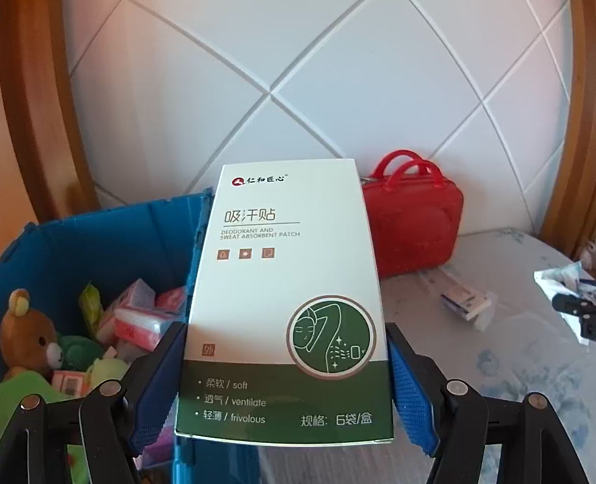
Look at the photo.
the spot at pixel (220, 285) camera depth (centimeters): 12
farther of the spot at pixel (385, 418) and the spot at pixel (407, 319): spot at pixel (407, 319)
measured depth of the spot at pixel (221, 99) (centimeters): 59
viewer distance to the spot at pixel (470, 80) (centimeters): 64
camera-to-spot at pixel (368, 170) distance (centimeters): 74
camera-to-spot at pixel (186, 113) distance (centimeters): 58
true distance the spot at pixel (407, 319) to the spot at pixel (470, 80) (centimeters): 66
